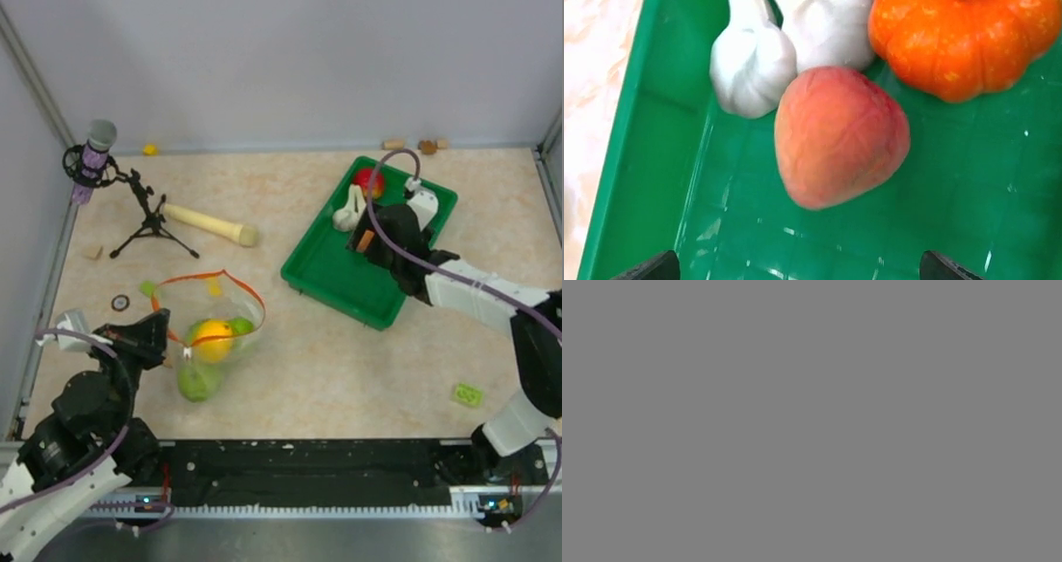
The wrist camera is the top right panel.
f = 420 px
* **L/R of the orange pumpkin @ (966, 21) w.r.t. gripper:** Right.
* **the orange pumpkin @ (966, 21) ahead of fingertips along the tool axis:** 7.7 cm.
